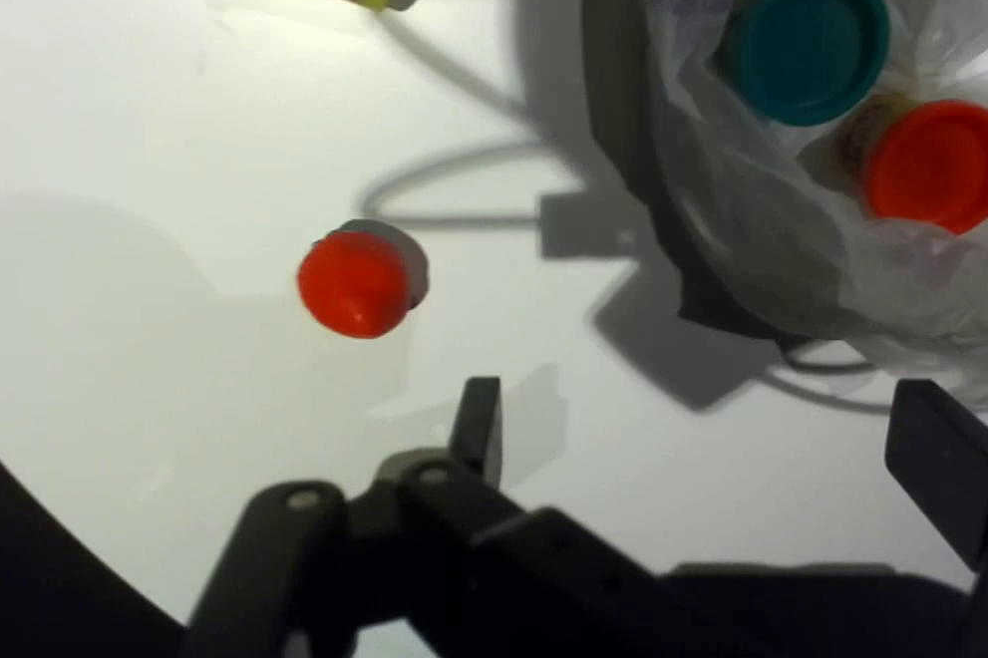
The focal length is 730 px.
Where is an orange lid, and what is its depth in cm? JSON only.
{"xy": [940, 167], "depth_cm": 26.3}
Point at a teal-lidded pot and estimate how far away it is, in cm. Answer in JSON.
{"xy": [803, 53], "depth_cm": 24.3}
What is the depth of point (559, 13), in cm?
28.3
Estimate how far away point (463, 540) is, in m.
0.097
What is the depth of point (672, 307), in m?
0.343
